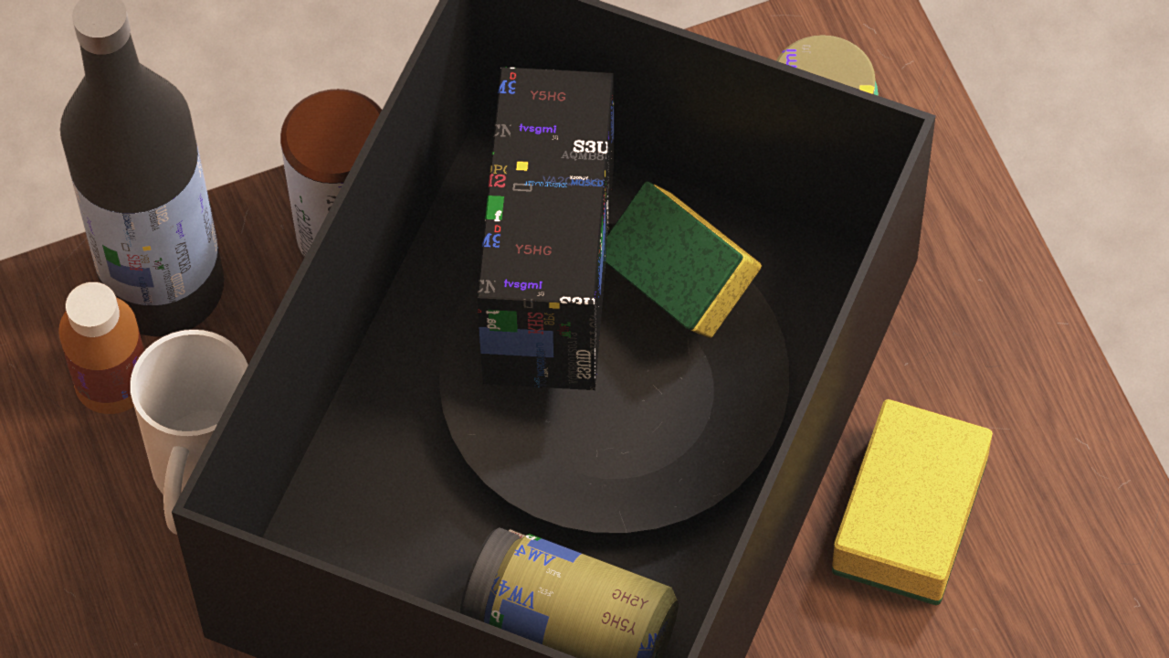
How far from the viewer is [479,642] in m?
2.006

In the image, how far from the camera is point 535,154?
2167mm

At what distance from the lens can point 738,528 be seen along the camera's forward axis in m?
2.201

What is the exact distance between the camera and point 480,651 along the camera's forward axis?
6.613 ft

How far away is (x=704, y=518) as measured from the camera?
7.232 ft

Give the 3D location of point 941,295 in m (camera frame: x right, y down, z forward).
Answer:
(0.221, -0.021, 2.278)

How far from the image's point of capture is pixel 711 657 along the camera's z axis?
203.3 cm

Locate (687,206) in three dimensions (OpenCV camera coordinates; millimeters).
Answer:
(63, -75, 2257)

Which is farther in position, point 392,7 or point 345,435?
point 392,7

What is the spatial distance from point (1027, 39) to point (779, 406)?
52.59 inches

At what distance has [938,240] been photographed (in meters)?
2.297

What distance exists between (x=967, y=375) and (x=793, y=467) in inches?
8.39

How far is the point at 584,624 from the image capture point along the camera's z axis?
6.914 ft

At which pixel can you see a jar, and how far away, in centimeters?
(567,599), 211.1 centimeters

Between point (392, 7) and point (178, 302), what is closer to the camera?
point (178, 302)

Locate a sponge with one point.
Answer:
[679, 260]

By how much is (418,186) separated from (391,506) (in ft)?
0.664

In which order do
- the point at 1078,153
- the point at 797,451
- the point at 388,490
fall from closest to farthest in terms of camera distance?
1. the point at 797,451
2. the point at 388,490
3. the point at 1078,153

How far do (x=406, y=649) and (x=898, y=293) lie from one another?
40.6 centimetres
